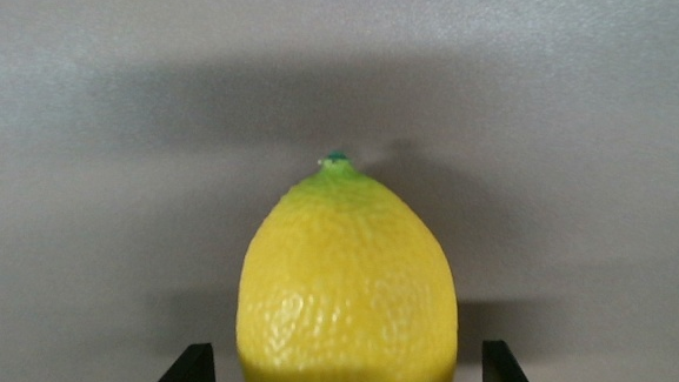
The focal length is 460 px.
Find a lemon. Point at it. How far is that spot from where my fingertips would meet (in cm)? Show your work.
Where the fingertips would meet: pixel (349, 348), depth: about 16.4 cm
Lemon: pixel (346, 324), depth: about 10.8 cm
Ahead = object depth - fingertip depth = 10.8 - 16.4 = -5.6 cm
Right of the fingertips: about 0.3 cm
Down from the fingertips: about -2.6 cm
Distance = sqrt(ahead^2 + right^2 + down^2) = sqrt((-5.6)^2 + 0.3^2 + (-2.6)^2) = 6.2 cm
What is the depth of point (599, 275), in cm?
15.8
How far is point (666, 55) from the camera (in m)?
0.138
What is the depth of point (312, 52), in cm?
14.6
